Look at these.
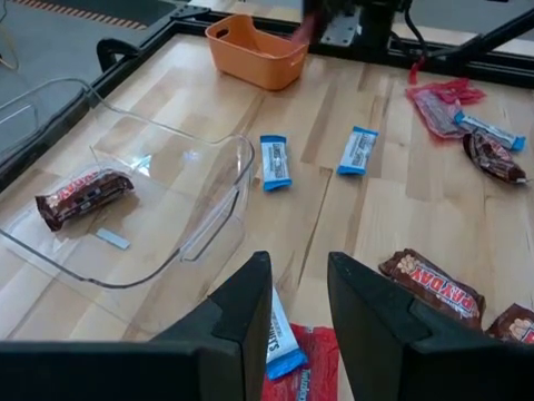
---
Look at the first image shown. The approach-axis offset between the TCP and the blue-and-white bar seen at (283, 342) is 5.3 in.
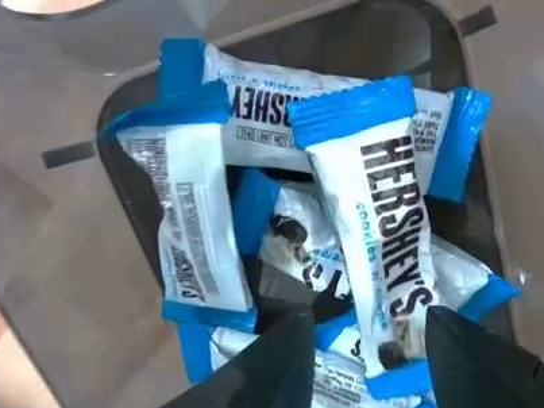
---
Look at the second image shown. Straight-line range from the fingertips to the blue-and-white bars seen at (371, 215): 1.1 in.
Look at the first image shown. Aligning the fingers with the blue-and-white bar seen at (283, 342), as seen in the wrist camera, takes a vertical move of 5.7 in down.
